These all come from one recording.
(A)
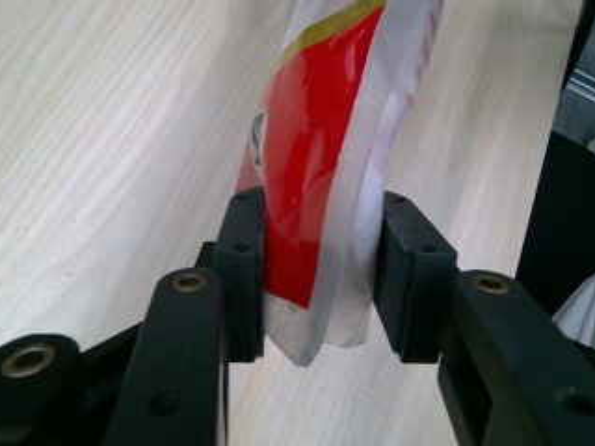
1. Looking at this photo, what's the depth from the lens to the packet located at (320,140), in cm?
8.4 centimetres
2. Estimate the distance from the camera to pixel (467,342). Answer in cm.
7.1 centimetres
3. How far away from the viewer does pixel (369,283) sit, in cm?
9.6 centimetres
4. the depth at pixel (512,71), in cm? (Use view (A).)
33.4 centimetres
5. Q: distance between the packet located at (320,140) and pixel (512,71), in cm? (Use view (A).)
32.3 centimetres
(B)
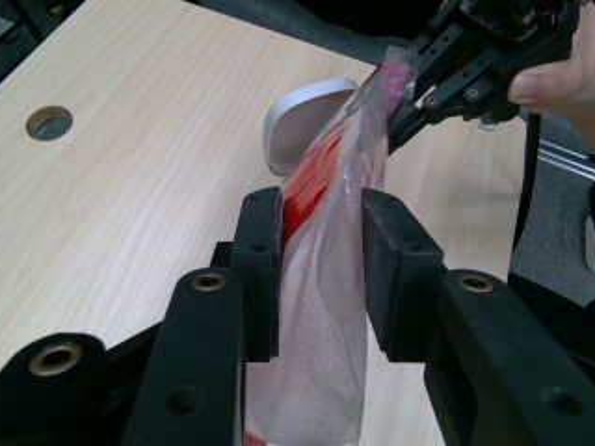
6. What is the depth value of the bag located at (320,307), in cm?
9.7 centimetres
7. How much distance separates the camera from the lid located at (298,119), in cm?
26.7 centimetres
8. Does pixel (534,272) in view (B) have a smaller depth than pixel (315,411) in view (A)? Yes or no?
no
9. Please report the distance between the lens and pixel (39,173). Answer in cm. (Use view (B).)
41.2 centimetres
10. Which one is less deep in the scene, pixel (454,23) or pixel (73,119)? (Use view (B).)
pixel (454,23)
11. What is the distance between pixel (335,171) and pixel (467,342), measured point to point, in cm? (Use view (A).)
4.0 centimetres
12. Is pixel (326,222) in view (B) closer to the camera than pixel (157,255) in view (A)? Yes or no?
yes
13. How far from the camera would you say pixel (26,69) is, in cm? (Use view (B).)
47.2 centimetres
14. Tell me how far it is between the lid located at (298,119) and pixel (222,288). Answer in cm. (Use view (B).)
20.9 centimetres
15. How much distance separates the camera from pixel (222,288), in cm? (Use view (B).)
7.5 centimetres
